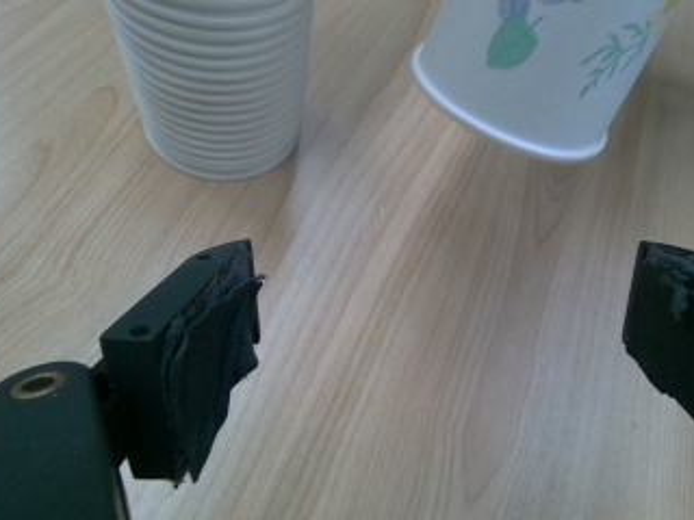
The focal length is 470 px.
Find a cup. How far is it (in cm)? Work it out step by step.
Location: (528, 63)
Edges: (417, 81), (634, 81)
Span in pixels = 634 - 417 = 217 px
True span: about 6.3 cm
Distance = focal length * true span / span in pixels = 470 * 6.3 / 217 = 13.6 cm
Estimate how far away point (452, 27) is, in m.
0.137
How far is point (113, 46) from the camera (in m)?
0.235
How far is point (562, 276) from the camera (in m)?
0.236
